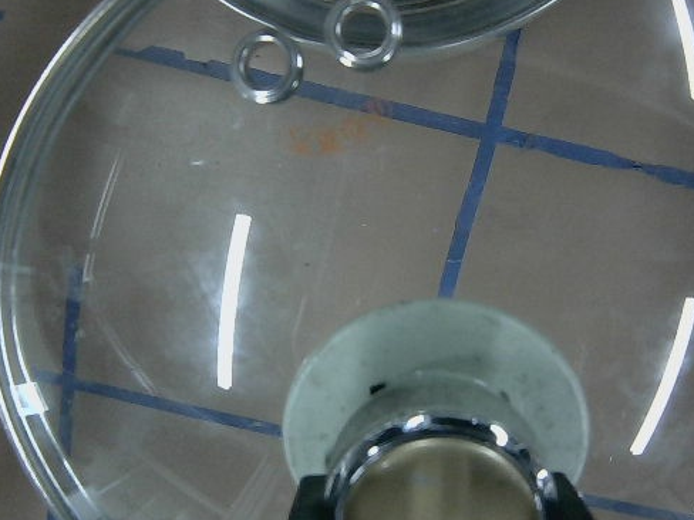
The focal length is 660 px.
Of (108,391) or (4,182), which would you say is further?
(108,391)

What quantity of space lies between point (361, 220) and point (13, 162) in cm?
26.2

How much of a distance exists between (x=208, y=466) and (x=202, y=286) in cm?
13.7

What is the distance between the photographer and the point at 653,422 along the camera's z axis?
17.22 inches

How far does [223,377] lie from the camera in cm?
46.0

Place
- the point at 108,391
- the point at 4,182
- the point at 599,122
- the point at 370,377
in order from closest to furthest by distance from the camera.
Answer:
the point at 370,377, the point at 4,182, the point at 599,122, the point at 108,391

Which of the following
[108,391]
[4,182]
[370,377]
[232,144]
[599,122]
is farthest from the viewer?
[108,391]

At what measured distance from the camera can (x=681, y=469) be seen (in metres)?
0.445

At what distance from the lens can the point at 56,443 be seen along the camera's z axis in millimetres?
193

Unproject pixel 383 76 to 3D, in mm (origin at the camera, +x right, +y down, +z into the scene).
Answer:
(22, -109, 393)

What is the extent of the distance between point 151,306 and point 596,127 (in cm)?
30.6

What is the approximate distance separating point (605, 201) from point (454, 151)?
0.098 m

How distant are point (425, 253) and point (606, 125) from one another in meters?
0.133

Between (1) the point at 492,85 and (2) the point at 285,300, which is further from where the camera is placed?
(2) the point at 285,300

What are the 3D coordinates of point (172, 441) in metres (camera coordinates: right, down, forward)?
(-0.124, 0.130, 0.479)

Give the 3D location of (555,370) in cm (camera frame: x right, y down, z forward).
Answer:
(4.7, 2.5, 14.7)

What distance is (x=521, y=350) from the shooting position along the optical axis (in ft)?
0.477

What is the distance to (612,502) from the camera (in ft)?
1.501

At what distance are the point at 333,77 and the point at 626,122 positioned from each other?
0.176 metres

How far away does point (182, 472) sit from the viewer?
48.1 centimetres

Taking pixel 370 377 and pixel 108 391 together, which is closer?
pixel 370 377

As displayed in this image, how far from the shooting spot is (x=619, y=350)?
42.6cm

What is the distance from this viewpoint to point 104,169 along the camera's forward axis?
1.401 feet
